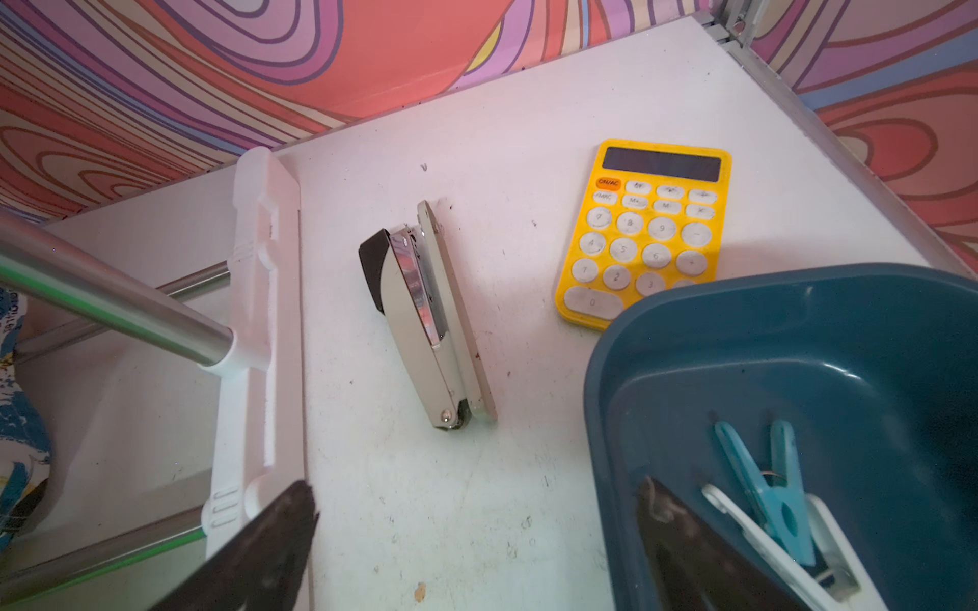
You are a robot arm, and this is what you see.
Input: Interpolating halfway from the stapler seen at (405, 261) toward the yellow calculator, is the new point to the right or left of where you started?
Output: Right.
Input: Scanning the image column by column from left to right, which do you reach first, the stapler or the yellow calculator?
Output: The stapler.
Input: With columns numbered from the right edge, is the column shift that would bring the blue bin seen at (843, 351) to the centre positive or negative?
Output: Positive.
